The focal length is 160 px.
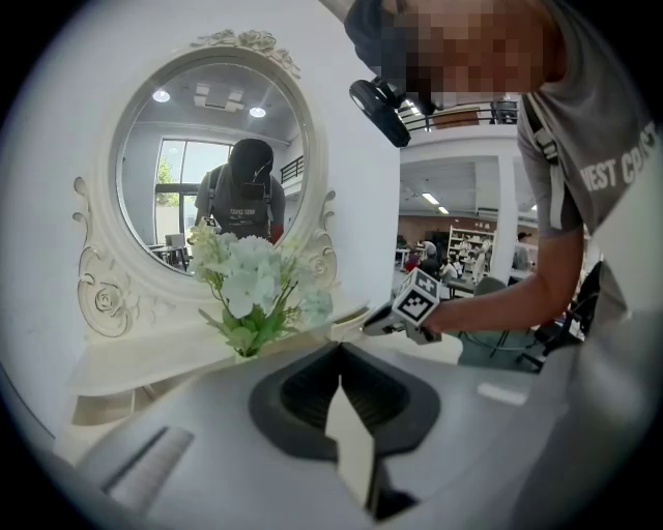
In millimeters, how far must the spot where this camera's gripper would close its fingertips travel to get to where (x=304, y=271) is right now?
90

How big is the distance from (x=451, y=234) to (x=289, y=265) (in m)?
6.15

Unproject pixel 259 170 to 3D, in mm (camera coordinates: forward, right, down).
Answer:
(334, -187, -241)

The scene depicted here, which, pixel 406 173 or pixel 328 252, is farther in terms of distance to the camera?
pixel 406 173

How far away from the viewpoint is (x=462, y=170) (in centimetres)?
227.7

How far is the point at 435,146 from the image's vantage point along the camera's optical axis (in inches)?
77.81

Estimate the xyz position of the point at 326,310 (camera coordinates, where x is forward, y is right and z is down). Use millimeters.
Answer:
(176, -8, 51)

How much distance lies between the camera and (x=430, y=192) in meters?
3.79

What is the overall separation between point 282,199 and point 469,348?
2236 mm

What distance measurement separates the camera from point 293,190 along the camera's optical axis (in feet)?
1.33

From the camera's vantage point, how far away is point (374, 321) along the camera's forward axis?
0.36 metres

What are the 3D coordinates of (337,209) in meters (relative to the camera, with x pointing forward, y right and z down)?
(0.499, 0.010, -0.188)

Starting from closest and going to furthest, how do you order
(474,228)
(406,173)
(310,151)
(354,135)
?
(310,151) < (354,135) < (406,173) < (474,228)

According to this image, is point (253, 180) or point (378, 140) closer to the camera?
point (253, 180)

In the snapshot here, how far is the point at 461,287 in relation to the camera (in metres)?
2.04

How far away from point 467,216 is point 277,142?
620.1 centimetres

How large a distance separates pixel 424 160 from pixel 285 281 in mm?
3218

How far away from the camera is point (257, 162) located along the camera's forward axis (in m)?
0.32

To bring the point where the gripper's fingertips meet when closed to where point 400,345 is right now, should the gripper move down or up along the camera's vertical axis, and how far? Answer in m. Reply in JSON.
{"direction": "down", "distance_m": 0.171}

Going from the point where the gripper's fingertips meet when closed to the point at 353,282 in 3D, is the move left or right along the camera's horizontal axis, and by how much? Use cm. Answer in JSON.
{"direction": "right", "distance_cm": 7.4}

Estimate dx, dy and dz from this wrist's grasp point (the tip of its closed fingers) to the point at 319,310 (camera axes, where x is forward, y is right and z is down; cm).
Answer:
(6.2, -2.4, -0.4)

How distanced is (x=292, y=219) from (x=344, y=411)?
460 millimetres

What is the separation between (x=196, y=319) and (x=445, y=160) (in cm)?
343.2

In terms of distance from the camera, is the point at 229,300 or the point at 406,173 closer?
the point at 229,300

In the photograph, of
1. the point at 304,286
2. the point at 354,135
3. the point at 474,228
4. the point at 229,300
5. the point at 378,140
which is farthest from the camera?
the point at 474,228

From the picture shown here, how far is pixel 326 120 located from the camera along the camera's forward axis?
0.39 metres

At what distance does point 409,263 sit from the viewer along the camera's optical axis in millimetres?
4763
